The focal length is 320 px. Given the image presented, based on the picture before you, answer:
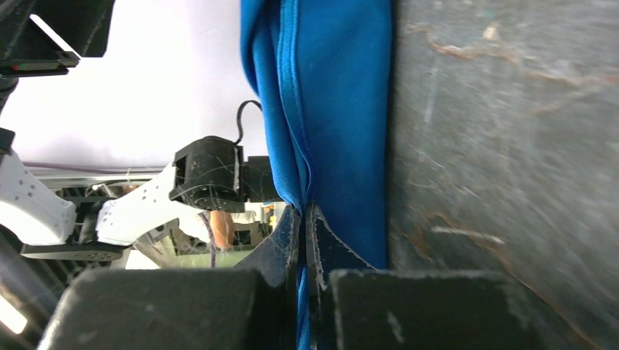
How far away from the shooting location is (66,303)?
3.2cm

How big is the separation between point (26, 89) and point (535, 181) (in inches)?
30.97

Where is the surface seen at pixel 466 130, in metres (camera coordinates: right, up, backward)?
(0.048, 0.014, -0.095)

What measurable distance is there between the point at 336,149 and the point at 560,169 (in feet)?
0.288

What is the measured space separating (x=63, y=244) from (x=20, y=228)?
0.203ft

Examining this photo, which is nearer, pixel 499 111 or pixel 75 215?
pixel 499 111

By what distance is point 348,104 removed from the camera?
0.458ft

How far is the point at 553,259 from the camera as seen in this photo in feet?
0.225

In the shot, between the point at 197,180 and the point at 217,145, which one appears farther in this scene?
the point at 217,145

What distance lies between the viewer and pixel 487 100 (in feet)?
0.282

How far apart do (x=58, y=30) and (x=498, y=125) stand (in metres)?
0.289

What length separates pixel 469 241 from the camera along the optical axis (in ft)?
0.315

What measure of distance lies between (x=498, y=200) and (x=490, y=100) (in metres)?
0.027

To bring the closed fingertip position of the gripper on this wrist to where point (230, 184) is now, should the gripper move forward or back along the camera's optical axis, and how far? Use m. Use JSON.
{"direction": "forward", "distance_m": 0.219}

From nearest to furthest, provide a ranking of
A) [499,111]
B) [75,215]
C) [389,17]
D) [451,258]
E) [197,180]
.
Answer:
1. [499,111]
2. [451,258]
3. [389,17]
4. [197,180]
5. [75,215]

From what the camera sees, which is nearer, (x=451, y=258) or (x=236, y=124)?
(x=451, y=258)

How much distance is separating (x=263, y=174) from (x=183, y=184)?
9.5 centimetres

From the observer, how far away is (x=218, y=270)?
35 millimetres

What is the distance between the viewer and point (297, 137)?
0.446 ft

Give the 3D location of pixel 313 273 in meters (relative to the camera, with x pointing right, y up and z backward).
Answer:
(0.001, -0.023, -0.074)

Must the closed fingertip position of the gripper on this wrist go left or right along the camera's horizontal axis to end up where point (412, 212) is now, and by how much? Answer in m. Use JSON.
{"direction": "right", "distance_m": 0.045}

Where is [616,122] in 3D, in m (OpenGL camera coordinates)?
(0.055, 0.010, -0.056)

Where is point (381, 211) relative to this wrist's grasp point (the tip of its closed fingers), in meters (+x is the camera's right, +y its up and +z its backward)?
(0.037, -0.001, -0.004)

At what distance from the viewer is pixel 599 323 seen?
60mm

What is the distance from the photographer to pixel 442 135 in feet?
0.352

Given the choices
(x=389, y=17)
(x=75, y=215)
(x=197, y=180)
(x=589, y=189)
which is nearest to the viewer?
(x=589, y=189)

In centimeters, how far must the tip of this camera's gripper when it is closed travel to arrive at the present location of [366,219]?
3.1
